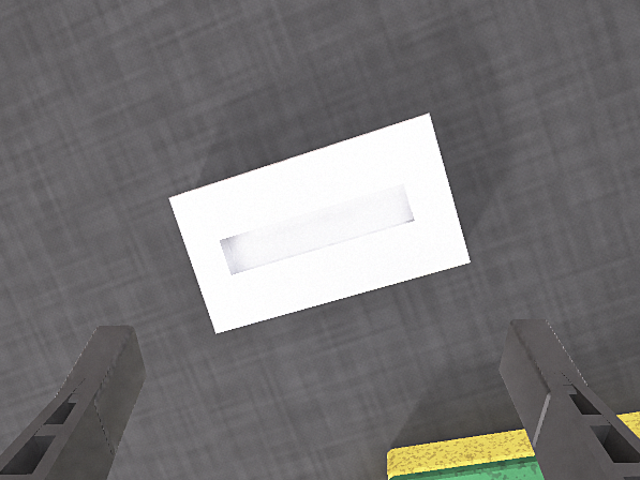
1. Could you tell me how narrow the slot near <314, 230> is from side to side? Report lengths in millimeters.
14mm
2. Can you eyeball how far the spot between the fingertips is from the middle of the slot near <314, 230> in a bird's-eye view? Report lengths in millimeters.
24mm
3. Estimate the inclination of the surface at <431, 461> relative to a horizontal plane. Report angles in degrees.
89°
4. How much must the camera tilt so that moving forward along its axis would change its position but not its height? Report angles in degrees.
80°
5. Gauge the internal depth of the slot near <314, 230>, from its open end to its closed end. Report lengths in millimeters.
9mm
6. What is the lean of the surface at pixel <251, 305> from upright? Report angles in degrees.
90°
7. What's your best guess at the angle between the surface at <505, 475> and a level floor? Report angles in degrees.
1°
